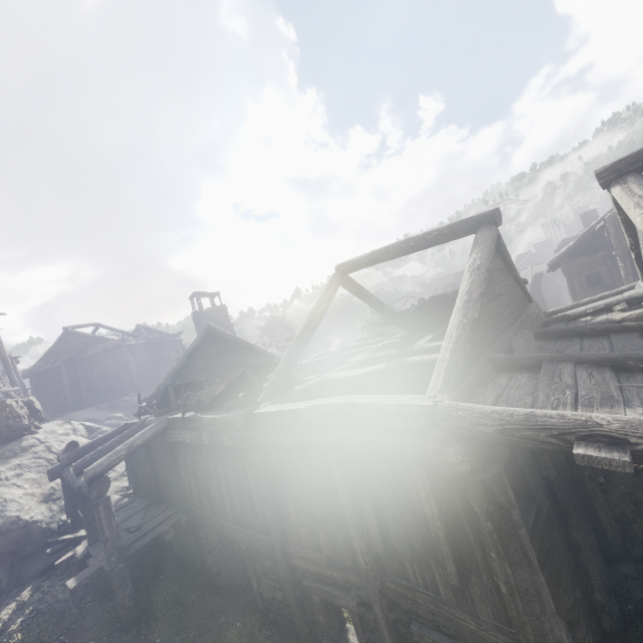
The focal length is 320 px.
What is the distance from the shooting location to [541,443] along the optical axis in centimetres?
344

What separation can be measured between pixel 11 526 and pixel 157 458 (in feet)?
21.6

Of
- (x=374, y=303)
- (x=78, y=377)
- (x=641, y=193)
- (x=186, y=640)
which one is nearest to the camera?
(x=641, y=193)

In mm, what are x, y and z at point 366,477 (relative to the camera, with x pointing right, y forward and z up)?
(736, 5289, -2570)

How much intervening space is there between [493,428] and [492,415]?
0.15m

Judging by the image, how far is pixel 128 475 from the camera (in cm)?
1521

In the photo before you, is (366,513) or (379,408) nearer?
(379,408)

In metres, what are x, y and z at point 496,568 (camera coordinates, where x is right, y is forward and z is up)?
(2.17, 3.97, -3.05)

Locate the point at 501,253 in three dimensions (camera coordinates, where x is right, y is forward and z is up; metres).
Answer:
(4.51, 8.03, 1.69)

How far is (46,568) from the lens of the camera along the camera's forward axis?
12.4 meters

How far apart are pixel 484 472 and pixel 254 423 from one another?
198 inches

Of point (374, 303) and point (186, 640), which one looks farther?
point (374, 303)

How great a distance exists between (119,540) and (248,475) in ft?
15.2

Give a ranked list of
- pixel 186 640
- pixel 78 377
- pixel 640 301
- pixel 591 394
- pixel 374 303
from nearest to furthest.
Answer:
pixel 591 394
pixel 640 301
pixel 186 640
pixel 374 303
pixel 78 377

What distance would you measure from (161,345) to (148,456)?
3323cm

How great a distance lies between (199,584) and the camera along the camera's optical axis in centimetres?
984

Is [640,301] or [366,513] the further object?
[640,301]

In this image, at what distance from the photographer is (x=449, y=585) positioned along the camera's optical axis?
4535mm

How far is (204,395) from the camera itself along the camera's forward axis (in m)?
10.7

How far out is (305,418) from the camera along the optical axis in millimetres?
6016

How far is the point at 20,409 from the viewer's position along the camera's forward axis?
16.0 metres

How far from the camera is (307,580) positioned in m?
6.62

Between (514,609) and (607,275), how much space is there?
21.9 metres
